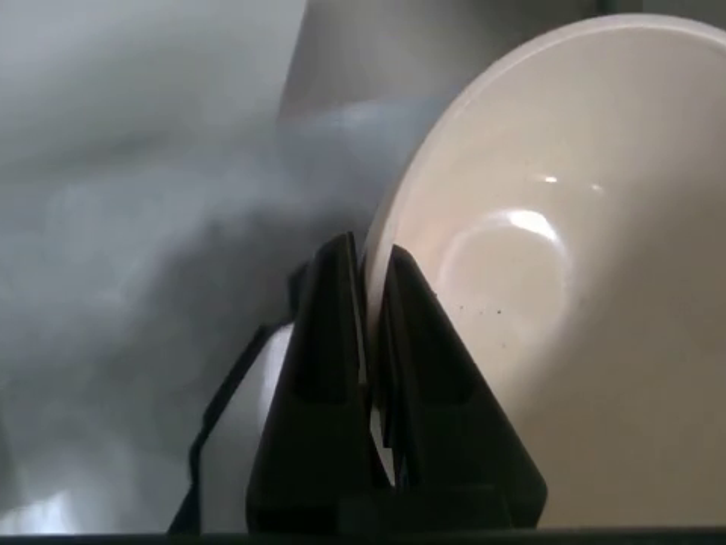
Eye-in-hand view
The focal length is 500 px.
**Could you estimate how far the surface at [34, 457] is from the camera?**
About 63.1cm

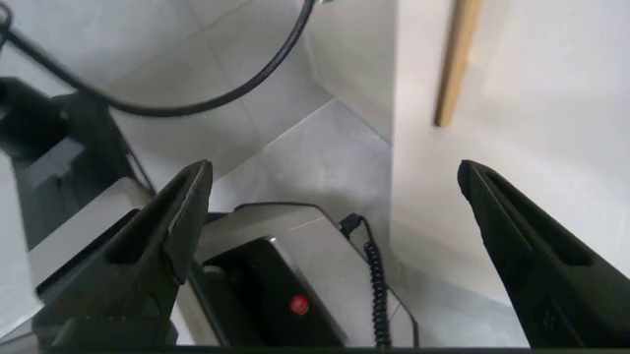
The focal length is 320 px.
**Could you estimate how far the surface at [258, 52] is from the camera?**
About 71.6cm

